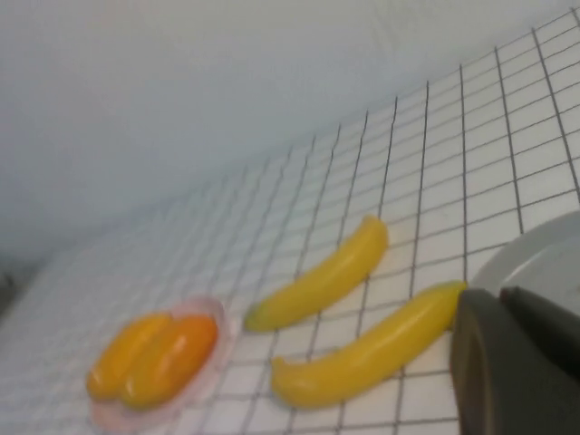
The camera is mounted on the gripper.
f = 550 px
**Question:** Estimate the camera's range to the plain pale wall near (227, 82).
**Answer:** 0.809 m

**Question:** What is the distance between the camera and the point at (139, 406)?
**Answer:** 0.537 m

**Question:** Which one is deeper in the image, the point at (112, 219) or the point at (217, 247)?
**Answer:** the point at (112, 219)

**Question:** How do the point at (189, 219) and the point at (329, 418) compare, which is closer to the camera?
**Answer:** the point at (329, 418)

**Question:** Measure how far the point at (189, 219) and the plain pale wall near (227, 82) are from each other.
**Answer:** 0.253 m

